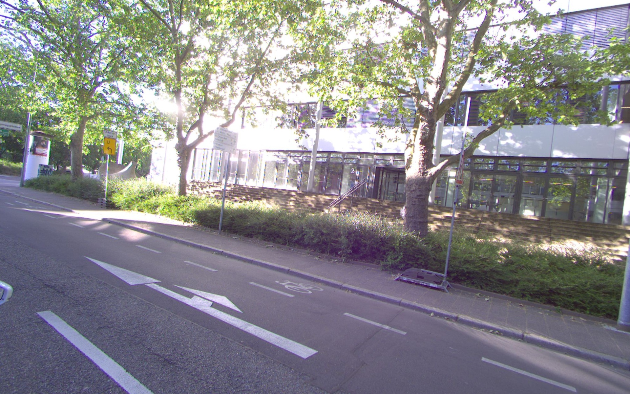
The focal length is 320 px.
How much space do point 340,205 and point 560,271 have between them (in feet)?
33.0

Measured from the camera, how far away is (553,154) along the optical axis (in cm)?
1711

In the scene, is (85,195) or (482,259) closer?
(482,259)

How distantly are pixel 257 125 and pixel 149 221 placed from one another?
6.61m

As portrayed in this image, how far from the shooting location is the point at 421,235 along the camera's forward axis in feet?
27.9

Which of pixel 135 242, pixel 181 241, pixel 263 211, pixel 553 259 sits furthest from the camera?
pixel 263 211

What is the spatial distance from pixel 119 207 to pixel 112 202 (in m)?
0.40

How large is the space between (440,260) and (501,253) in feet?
5.79

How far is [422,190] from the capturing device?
856 centimetres

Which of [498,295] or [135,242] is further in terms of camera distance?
[135,242]

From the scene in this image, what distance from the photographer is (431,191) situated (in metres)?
8.93

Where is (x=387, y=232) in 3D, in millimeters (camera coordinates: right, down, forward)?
(2038, 738, 9313)

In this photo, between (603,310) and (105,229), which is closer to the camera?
(603,310)

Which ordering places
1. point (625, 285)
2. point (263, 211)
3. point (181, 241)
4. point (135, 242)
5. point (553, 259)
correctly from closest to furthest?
point (625, 285), point (553, 259), point (135, 242), point (181, 241), point (263, 211)

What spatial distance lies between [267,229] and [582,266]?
846 cm

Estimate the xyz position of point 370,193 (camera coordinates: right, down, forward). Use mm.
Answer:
(3766, -848, 22658)

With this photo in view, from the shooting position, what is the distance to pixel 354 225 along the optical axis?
29.7 feet

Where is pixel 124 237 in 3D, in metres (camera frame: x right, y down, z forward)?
(-5.43, 0.85, 9.15)

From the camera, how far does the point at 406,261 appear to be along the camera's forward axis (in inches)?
323

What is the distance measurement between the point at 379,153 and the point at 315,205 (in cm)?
693

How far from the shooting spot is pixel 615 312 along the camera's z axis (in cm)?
605

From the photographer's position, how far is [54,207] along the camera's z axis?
14.3 meters

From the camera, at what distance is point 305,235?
9.76 meters
